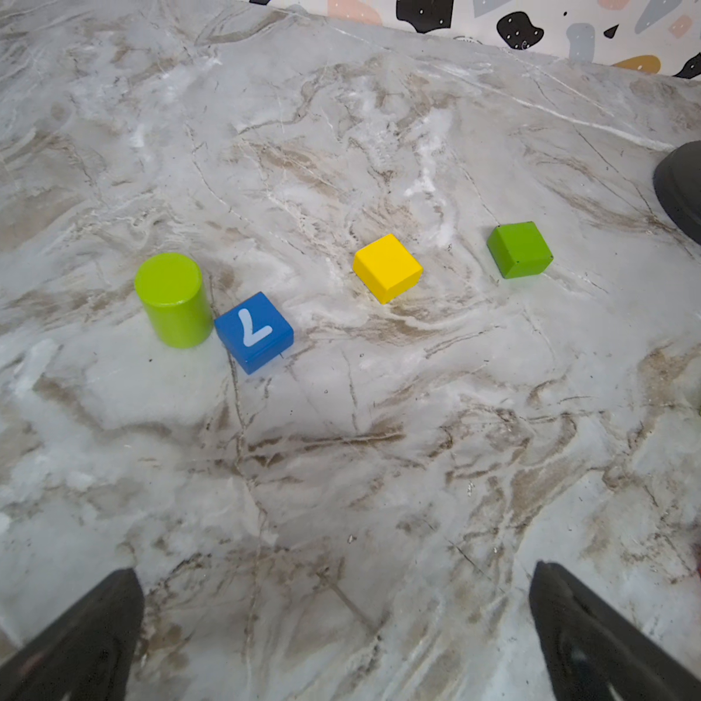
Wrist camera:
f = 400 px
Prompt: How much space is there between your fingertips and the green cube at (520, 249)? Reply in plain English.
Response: The separation between the fingertips and the green cube at (520, 249) measures 23.0 cm.

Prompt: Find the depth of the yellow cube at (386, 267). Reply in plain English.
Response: In camera coordinates, the yellow cube at (386, 267) has a depth of 23.2 cm.

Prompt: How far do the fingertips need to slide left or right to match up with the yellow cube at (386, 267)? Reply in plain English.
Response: In the left-right direction, the yellow cube at (386, 267) is displaced from the claw by 3.0 cm to the right.

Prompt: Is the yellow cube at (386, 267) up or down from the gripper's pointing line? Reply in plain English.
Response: To aim directly at the yellow cube at (386, 267), the end effector must shift, in its own frame, up.

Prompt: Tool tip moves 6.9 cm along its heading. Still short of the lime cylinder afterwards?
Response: Yes

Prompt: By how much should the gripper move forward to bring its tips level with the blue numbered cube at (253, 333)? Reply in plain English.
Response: The along-axis distance from the fingertips to the blue numbered cube at (253, 333) works out to 12.7 cm.

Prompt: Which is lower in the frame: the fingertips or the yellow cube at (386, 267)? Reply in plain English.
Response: The fingertips are lower in the frame.

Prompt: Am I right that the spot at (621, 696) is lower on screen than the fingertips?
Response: Yes.

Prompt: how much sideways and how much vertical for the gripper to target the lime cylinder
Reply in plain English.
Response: Relative to where the gripper currently aims, the lime cylinder lies 7.3 cm to the left and 3.5 cm up.

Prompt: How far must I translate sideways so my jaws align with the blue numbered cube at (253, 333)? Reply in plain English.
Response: To line the gripper up with the blue numbered cube at (253, 333), it needs to move 4.2 cm to the left.

